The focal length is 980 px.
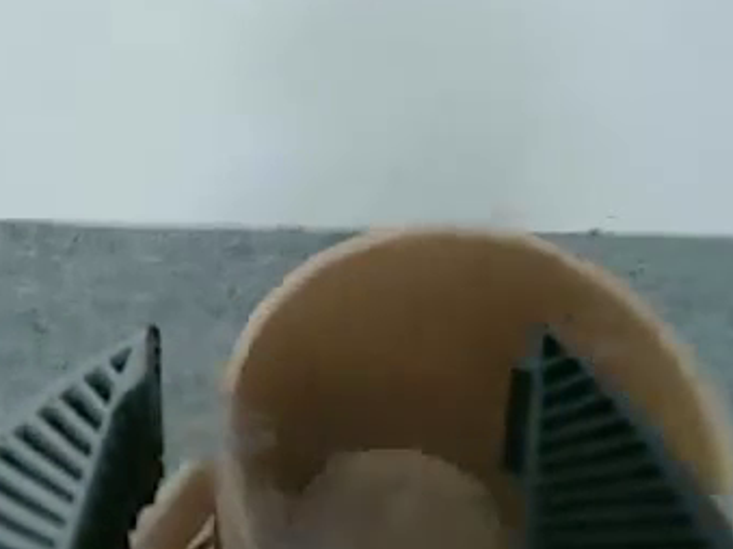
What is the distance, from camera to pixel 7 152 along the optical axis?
0.343 m

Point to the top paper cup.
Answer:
(422, 422)

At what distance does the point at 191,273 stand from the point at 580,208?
145 mm

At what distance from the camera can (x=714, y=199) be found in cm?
37.0

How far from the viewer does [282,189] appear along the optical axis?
14.33 inches

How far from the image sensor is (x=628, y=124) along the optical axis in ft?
1.105

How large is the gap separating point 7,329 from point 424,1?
182mm

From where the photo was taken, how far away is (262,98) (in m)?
0.322

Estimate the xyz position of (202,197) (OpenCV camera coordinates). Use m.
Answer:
(-0.062, -0.029, 0.367)

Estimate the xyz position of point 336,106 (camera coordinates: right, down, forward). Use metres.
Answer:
(-0.010, -0.056, 0.327)

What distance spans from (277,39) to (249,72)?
0.018 metres

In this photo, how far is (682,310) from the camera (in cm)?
35.5

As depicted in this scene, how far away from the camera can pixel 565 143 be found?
0.344 m

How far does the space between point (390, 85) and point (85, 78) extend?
0.101m

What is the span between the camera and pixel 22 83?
31.3cm
